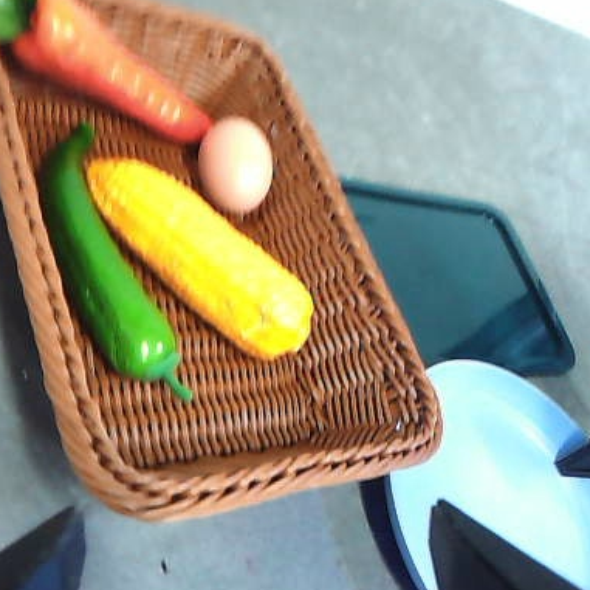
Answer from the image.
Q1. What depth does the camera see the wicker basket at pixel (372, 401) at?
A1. Estimated at 37.3 cm.

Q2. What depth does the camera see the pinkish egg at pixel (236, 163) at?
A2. Estimated at 39.7 cm.

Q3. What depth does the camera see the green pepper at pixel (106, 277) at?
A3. Estimated at 32.0 cm.

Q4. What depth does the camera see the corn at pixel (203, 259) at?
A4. Estimated at 34.8 cm.

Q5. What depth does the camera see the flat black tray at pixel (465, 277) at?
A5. Estimated at 55.2 cm.

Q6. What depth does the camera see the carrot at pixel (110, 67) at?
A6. Estimated at 37.1 cm.

